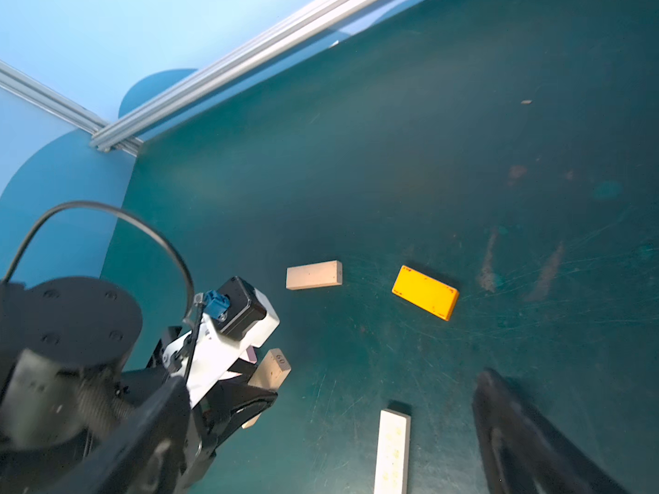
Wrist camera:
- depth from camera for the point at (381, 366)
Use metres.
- 0.329 metres
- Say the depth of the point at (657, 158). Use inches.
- 9.9 inches
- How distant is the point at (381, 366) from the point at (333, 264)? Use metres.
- 0.114 metres
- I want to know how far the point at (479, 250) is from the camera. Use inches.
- 12.1 inches
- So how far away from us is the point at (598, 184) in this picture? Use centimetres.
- 26.8 centimetres
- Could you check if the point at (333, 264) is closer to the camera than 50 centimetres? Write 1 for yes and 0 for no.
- 1
